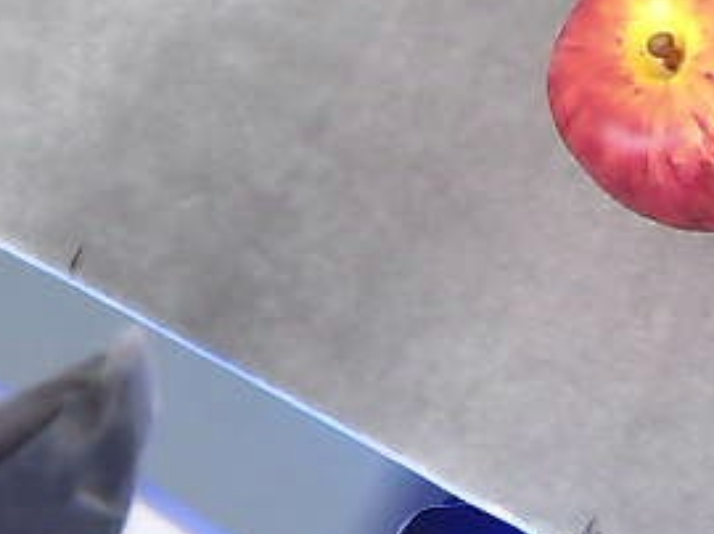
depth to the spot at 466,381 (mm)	369
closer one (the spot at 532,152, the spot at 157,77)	spot at 532,152
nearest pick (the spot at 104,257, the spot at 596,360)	spot at 596,360
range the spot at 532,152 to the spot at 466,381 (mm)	74
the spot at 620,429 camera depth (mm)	341
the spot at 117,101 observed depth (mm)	468
